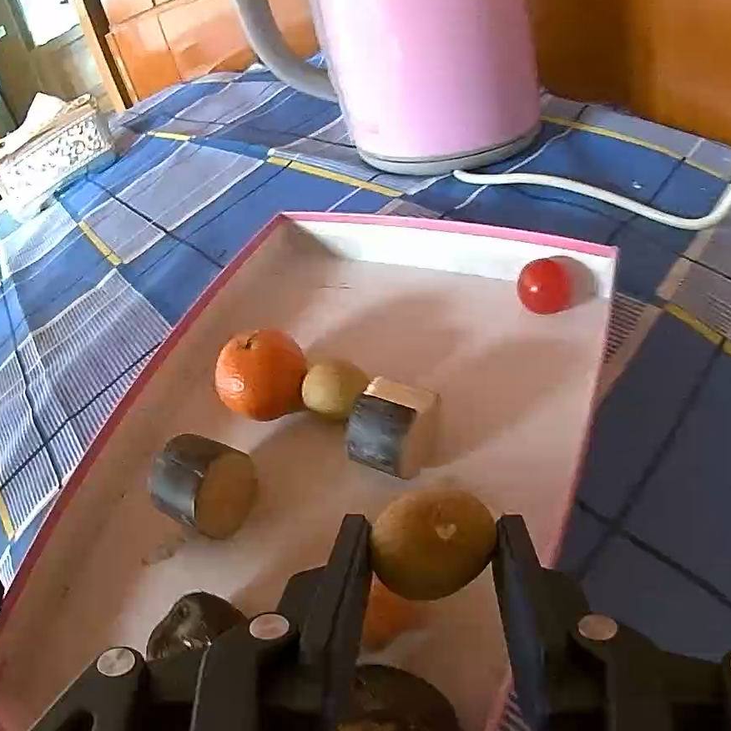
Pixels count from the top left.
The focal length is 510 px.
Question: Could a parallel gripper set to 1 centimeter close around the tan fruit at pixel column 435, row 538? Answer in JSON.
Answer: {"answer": false}

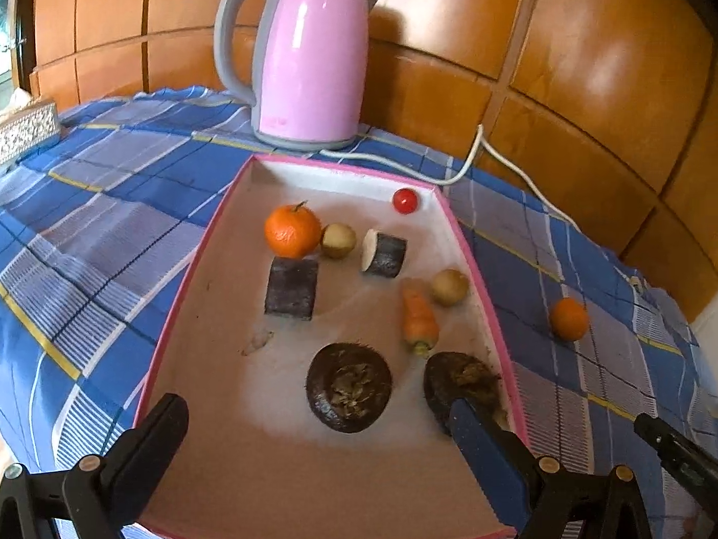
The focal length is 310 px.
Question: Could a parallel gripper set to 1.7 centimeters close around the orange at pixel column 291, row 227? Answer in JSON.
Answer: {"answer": false}

